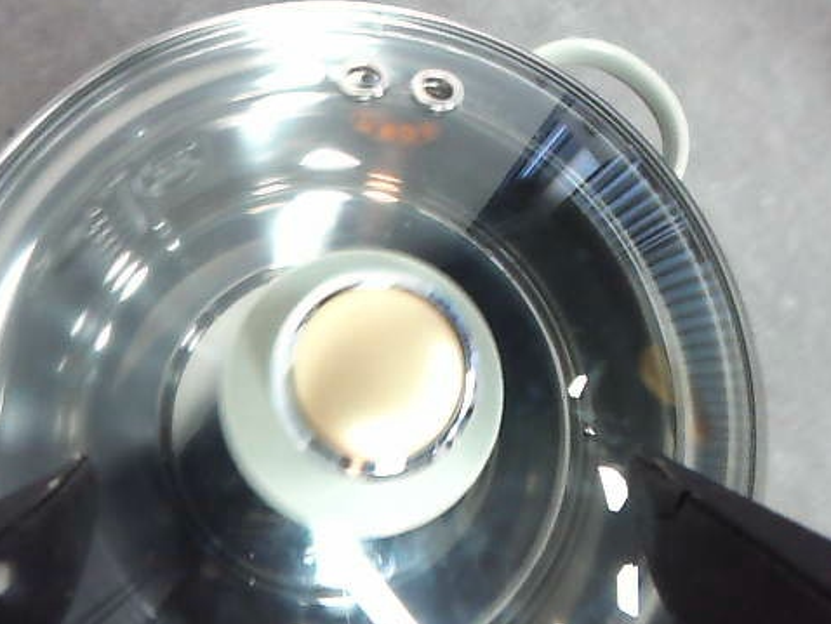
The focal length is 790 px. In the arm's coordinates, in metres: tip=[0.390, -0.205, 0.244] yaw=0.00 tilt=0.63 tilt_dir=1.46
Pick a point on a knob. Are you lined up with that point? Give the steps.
Knob: at (374, 386)
Going straight down, the gripper lands at: (348, 495)
Gap right in the picture ≈ 0.005 m
Gap up in the picture ≈ 0.022 m
Picture right, in the arm's axes = (cos(yaw), sin(yaw)) = (cos(0.00), sin(0.00)) = (1.000, 0.000)
Picture up, in the arm's axes = (-sin(yaw), cos(yaw)) = (0.000, 1.000)
Move = gap right * picture right + gap up * picture up = 0.005 * (1.000, 0.000) + 0.022 * (0.000, 1.000) = (0.005, 0.022) m
New position = tip + move = (0.390, -0.205) + (0.005, 0.022) = (0.395, -0.183) m
Length of the move = sqrt(0.005^2 + 0.022^2) = 0.023 m
Lined up (within 0.02 m)? 0.023 >= 0.02, so no
